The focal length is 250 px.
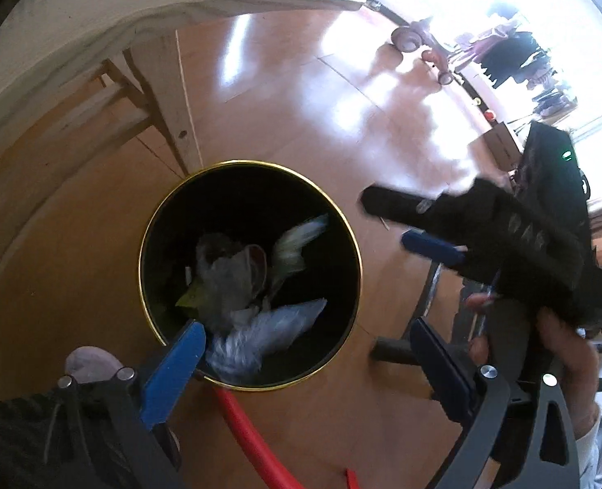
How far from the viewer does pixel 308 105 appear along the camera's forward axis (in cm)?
78.2

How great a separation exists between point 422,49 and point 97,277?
2794mm

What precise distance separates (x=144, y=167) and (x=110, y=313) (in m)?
0.334

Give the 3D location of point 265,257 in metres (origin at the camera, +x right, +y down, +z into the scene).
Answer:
(-0.063, 0.022, 0.451)

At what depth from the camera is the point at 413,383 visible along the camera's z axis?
67.4cm

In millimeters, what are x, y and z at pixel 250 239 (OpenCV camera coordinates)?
(-89, -9, 442)

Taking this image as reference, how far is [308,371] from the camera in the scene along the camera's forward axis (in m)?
0.261

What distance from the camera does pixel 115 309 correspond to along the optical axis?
1.312 feet

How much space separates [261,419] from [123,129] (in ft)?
2.005

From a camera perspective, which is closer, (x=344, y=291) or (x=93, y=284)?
(x=344, y=291)

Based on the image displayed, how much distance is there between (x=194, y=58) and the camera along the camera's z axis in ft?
2.074

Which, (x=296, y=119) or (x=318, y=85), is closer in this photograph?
(x=296, y=119)

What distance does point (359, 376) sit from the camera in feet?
1.978

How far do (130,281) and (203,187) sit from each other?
0.312 metres

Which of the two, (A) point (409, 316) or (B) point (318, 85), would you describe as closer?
(A) point (409, 316)

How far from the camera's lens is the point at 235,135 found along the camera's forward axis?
0.625 meters

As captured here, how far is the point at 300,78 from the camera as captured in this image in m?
0.812
